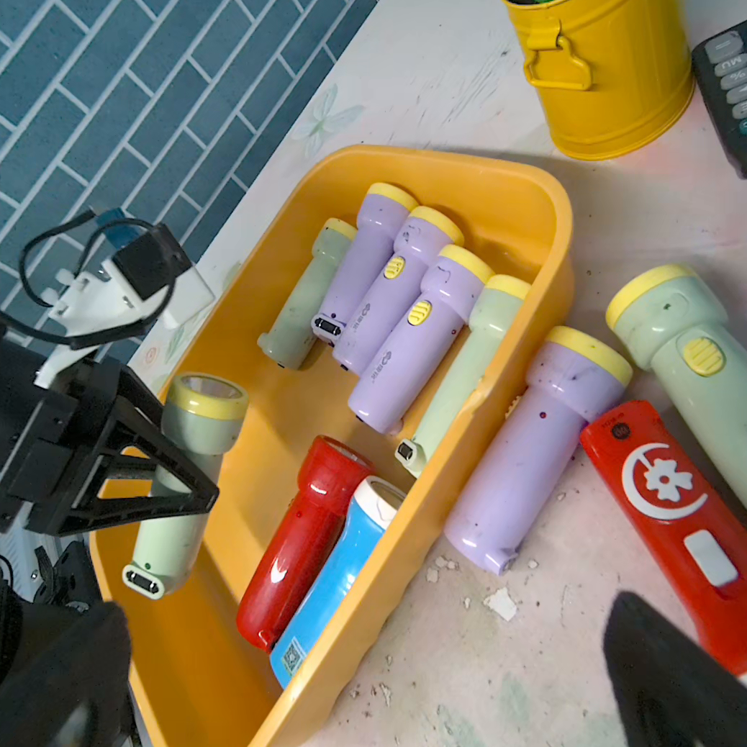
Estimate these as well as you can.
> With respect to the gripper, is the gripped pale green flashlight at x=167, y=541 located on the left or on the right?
Left.
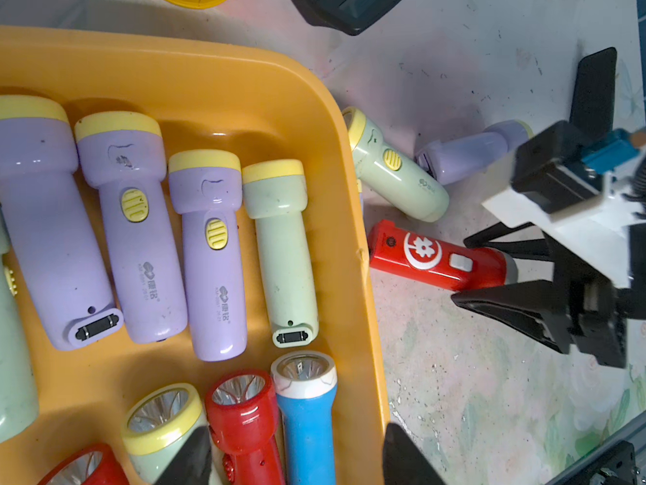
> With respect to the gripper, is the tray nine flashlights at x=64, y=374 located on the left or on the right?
Left.
